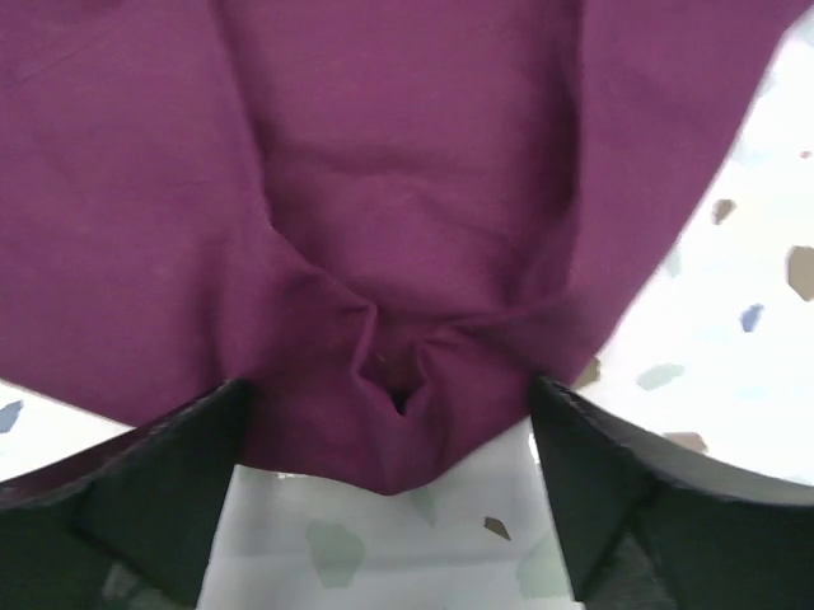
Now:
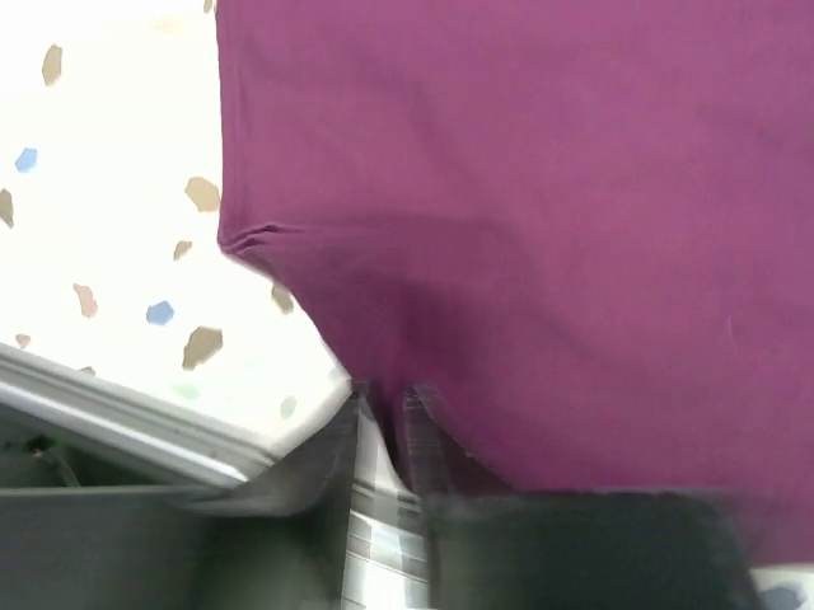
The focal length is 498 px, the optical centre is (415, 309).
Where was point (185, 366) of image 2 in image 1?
out of view
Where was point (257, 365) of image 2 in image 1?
out of view
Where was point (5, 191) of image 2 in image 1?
out of view
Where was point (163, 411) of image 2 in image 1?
out of view
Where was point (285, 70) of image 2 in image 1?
out of view
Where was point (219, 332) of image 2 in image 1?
out of view
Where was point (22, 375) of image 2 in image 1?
out of view
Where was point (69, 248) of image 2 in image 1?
out of view
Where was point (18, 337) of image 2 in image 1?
out of view
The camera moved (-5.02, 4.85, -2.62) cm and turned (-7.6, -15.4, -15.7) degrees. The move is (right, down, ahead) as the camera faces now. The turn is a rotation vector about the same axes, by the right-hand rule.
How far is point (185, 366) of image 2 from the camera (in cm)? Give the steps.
In image 1: out of view, so can't triangulate
Depth ≈ 22.1 cm
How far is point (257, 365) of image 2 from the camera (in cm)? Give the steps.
In image 1: out of view, so can't triangulate
Depth ≈ 21.3 cm
